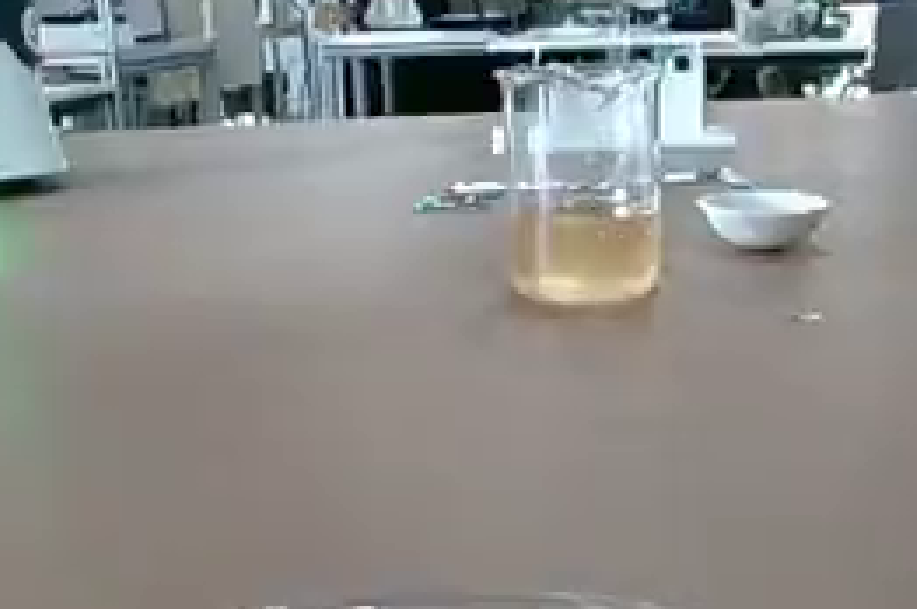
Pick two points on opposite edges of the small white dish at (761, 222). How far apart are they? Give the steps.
Real span ≈ 5.7 cm
Edges: (708, 220), (820, 220)
Span in the image = 820 - 708 = 112 px
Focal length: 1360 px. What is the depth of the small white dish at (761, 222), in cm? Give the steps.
Distance = focal length × real span / span in the image = 1360 × 5.7 / 112 = 69.2 cm
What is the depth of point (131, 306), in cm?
63.5
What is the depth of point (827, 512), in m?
0.35
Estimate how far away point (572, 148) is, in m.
0.58
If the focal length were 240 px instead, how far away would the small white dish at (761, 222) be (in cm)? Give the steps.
Distance = focal length × real span / span in the image = 240 × 5.7 / 112 = 12.2 cm
